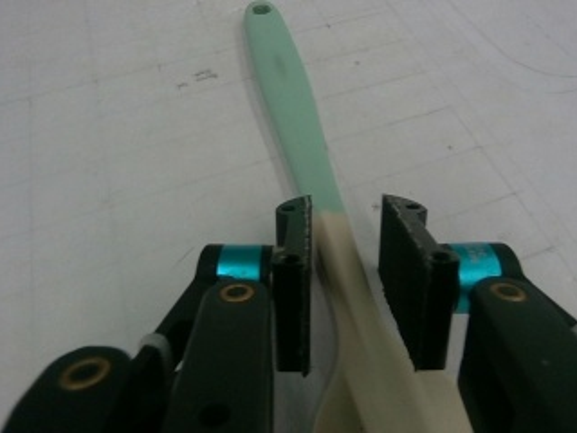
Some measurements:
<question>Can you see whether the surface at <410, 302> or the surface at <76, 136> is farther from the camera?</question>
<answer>the surface at <76, 136></answer>
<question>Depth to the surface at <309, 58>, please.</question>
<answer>14.5 centimetres</answer>
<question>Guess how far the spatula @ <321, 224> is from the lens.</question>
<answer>10.4 centimetres</answer>
